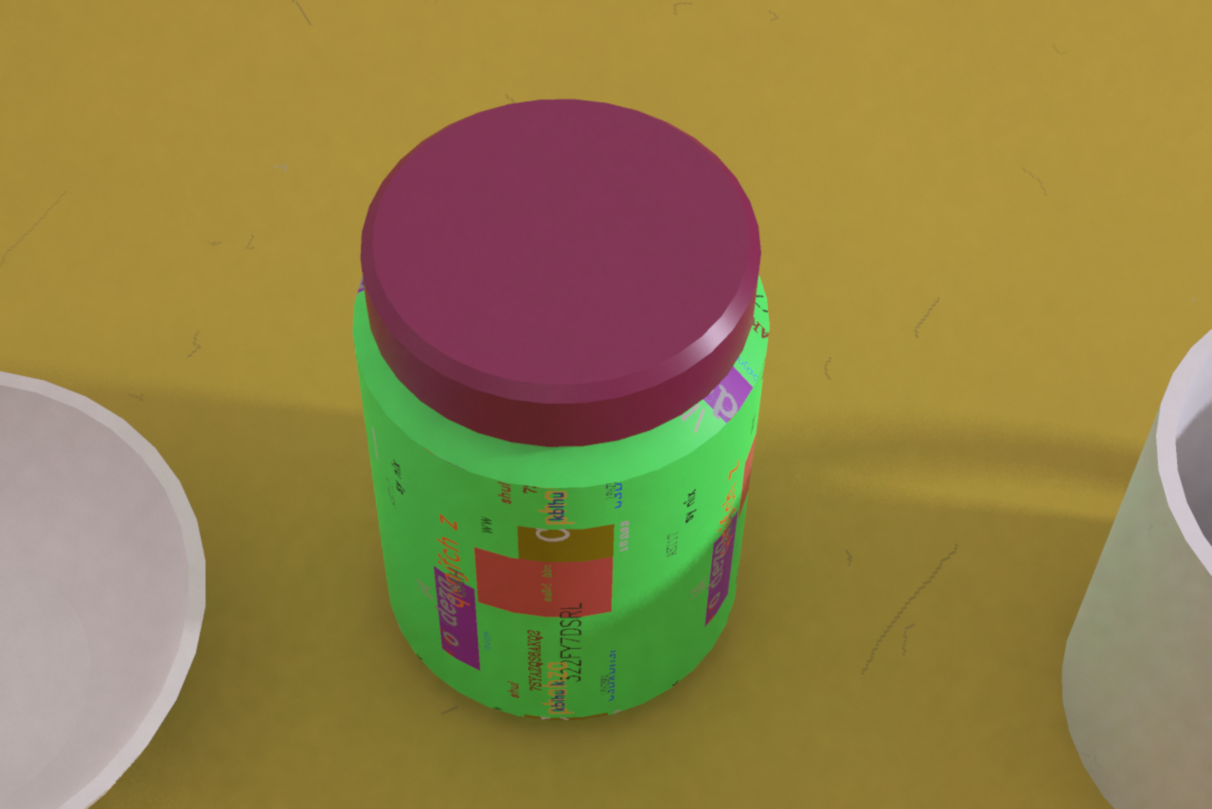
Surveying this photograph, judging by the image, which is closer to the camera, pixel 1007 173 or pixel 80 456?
pixel 80 456

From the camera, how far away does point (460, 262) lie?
31.0cm

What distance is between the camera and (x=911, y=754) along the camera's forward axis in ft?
1.231

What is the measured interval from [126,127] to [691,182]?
192mm

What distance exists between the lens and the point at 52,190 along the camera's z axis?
0.454m

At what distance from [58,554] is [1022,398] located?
196 mm

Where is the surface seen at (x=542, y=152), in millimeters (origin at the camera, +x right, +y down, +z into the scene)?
(-10, -40, 324)

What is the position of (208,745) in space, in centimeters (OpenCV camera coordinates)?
(-7.3, 6.2, 37.4)

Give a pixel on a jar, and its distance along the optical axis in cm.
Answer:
(561, 401), 29.7 cm

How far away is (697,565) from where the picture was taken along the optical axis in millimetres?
346

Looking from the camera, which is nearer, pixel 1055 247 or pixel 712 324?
pixel 712 324

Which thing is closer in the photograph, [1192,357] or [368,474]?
[1192,357]

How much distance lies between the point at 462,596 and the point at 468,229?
6.7 centimetres

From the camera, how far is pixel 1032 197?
1.500ft

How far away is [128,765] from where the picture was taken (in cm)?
33.8

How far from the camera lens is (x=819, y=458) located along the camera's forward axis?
41.4cm

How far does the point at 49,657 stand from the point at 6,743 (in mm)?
18

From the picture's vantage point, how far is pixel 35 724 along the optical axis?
1.220ft
